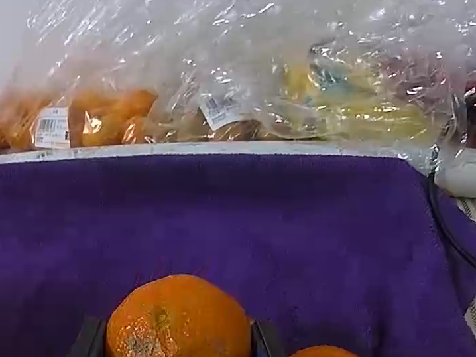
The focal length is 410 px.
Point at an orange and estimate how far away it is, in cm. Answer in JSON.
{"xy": [179, 336], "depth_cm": 10.0}
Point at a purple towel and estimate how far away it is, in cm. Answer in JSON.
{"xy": [330, 249], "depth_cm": 20.5}
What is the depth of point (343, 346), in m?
0.16
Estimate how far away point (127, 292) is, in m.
0.21
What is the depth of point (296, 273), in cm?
19.9
